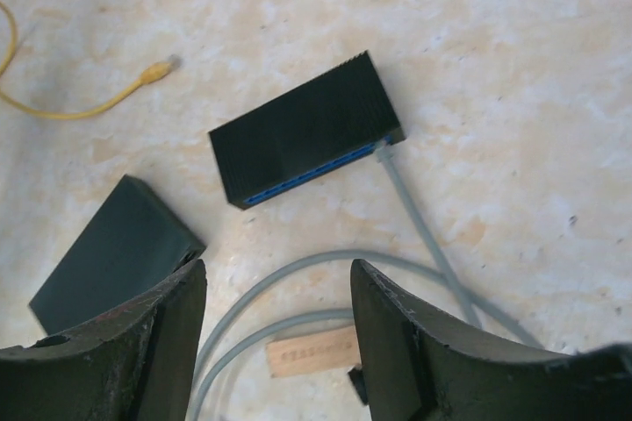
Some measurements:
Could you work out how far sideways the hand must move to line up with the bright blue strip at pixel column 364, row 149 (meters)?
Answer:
0.059 m right
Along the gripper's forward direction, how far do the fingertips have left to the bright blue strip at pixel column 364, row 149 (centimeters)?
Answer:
13.2 cm
